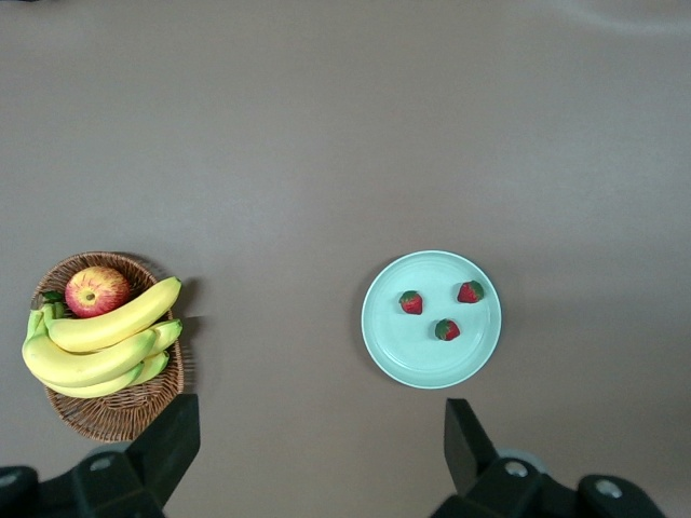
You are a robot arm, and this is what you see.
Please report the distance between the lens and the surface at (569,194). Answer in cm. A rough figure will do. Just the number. 60
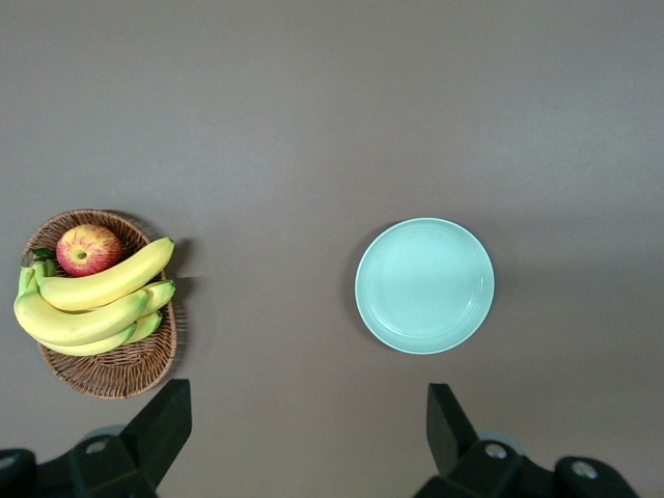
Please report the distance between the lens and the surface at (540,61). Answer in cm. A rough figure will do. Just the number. 55
